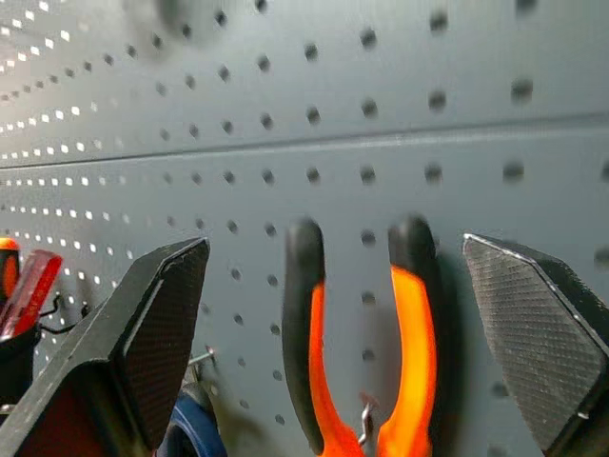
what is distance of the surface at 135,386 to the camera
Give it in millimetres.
60
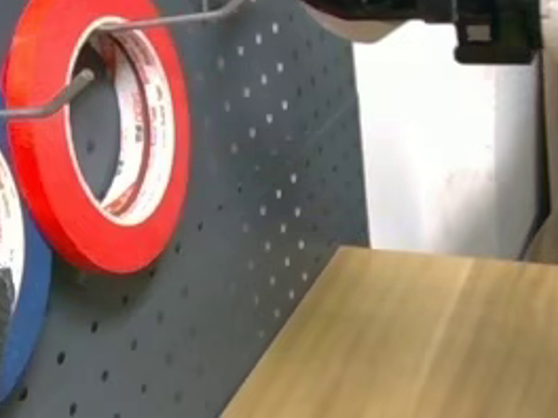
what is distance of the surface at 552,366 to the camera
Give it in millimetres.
466
